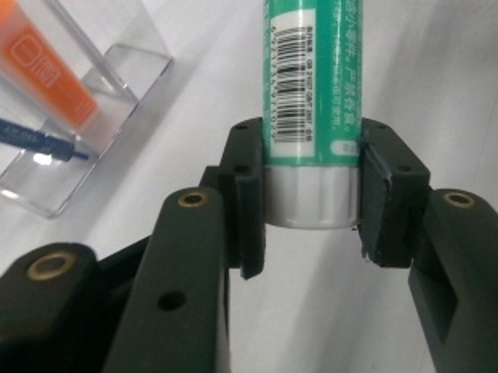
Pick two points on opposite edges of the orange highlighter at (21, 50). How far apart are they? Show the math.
True size ≈ 2.3 cm
Endpoints: (3, 72), (38, 30)
Size in the image = √((38 − 3)² + (72 − 30)²) = 55 px
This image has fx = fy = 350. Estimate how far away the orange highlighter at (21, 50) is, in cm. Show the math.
Depth = focal length × true size / size in the image = 350 × 2.3 / 55 = 14.6 cm
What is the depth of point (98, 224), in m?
0.18
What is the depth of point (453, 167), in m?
0.17
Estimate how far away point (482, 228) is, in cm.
7.1
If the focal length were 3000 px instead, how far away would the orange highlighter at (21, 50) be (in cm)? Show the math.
Depth = focal length × true size / size in the image = 3000 × 2.3 / 55 = 125.5 cm
